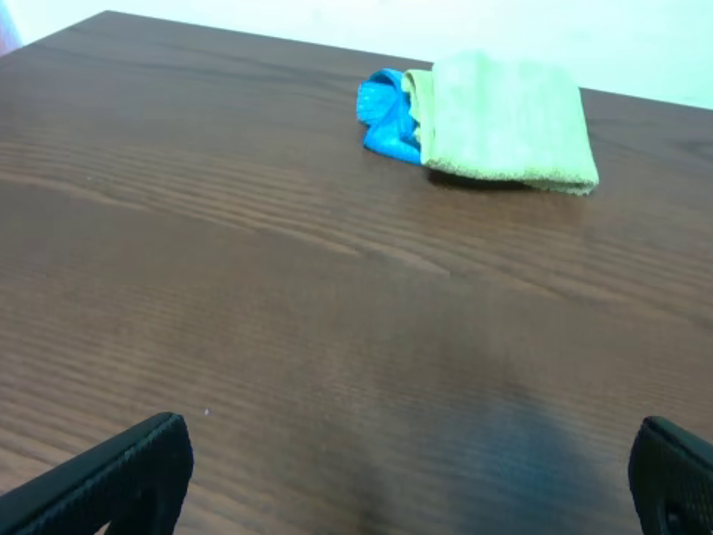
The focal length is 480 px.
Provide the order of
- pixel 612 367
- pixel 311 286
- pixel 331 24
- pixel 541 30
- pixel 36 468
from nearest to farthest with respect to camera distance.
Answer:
pixel 36 468 < pixel 612 367 < pixel 311 286 < pixel 541 30 < pixel 331 24

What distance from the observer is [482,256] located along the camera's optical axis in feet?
1.10

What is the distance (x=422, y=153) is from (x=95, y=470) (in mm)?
320

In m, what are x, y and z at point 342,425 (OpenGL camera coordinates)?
(-0.007, -0.080, -0.246)

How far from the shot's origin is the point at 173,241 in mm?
346

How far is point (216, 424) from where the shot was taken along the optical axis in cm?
24.9

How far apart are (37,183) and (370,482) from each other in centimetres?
34.4

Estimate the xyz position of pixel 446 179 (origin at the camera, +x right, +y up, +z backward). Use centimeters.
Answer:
(7.6, 7.4, -40.1)

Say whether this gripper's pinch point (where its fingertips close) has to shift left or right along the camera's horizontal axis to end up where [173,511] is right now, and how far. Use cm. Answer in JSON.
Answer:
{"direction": "left", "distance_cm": 4.4}

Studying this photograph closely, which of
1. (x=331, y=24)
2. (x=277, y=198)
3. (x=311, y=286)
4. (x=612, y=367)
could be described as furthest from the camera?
(x=331, y=24)

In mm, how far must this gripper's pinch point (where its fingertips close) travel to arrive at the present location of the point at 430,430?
159

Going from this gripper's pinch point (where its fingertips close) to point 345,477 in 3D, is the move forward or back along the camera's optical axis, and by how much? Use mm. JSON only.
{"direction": "forward", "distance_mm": 133}

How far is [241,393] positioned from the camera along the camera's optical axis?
0.855 ft

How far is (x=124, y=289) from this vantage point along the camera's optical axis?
31.4cm

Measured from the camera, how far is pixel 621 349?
0.902ft

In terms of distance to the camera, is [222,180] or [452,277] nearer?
[452,277]

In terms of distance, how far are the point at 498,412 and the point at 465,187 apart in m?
0.20

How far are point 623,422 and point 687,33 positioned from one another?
1.516 ft

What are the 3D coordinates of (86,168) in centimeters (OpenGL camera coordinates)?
(-21.5, 7.9, -41.0)

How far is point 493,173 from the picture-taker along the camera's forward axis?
359mm

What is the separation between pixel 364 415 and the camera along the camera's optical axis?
249 mm

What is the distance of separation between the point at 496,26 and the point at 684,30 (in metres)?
0.20

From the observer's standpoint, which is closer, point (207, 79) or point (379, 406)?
point (379, 406)

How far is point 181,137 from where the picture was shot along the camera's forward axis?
0.45 metres

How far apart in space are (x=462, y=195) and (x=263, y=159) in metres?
0.17

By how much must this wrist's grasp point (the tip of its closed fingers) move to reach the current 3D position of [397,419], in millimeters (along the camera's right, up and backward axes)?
(12, -45, -153)
